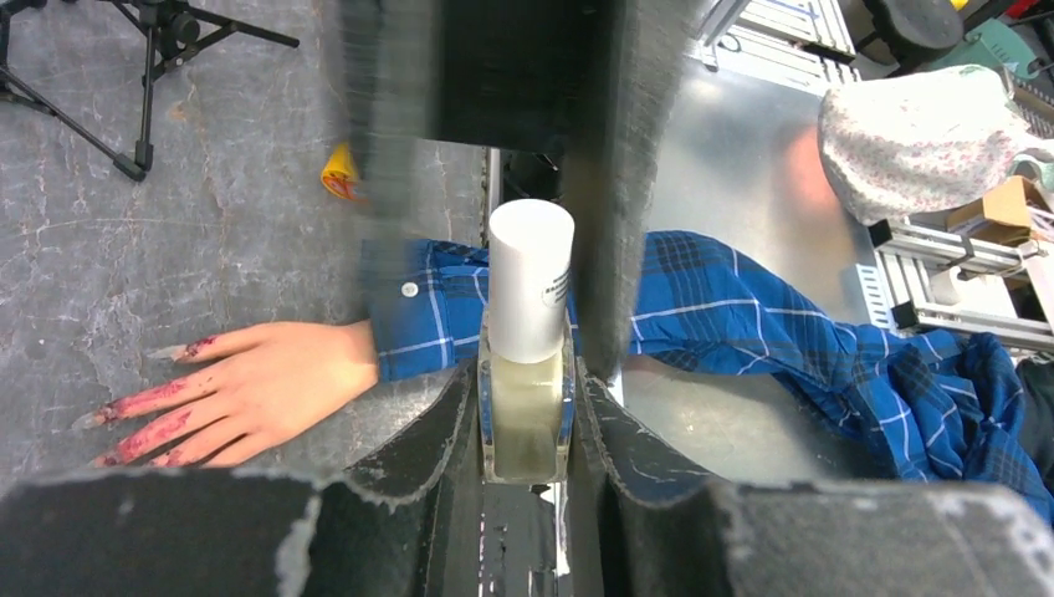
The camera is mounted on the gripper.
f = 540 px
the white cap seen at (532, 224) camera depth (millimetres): 98
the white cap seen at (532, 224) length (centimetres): 3.3
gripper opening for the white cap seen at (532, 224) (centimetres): 1.5
